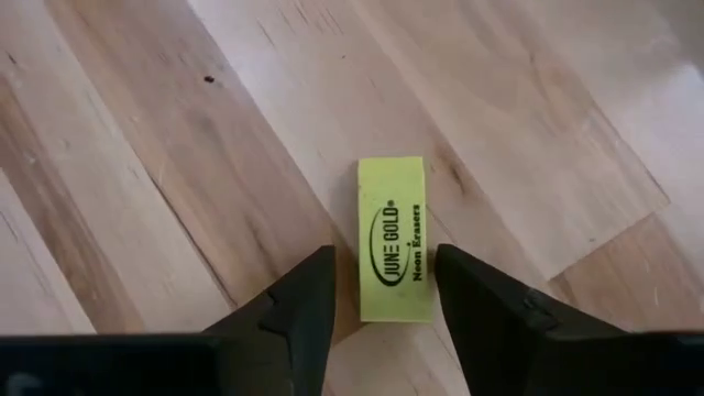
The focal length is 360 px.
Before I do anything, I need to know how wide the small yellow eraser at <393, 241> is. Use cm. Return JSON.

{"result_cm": 1.9}

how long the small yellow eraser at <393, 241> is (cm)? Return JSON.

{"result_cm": 4.6}

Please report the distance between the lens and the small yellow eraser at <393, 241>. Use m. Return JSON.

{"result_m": 0.101}

